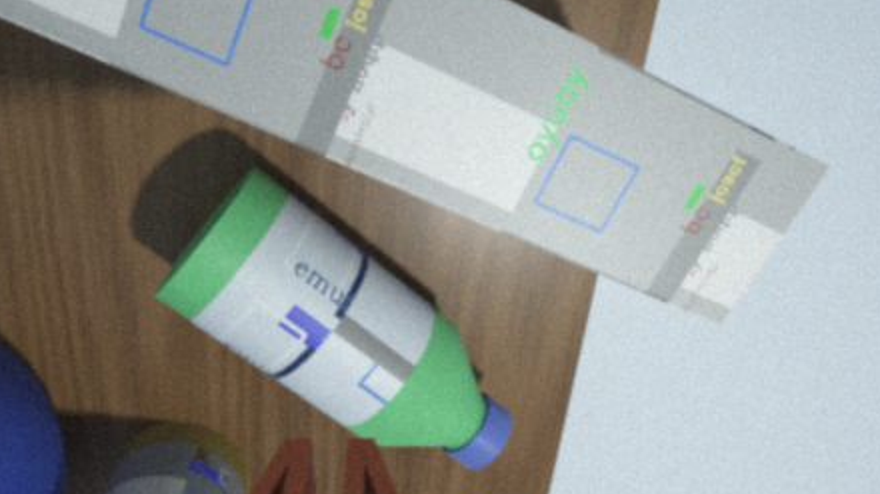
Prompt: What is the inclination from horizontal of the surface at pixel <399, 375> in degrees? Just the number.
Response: 21

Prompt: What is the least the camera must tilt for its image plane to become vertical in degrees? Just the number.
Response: 68

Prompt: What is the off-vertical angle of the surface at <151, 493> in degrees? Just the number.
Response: 0

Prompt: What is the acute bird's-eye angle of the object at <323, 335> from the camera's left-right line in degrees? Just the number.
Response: 43

